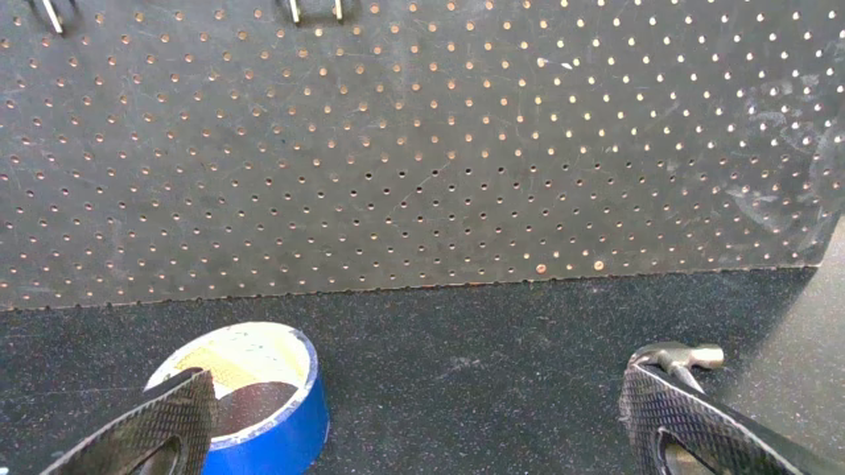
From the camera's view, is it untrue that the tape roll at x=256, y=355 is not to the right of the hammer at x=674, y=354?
no
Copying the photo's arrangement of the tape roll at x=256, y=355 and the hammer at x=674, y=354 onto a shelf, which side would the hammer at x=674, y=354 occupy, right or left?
right
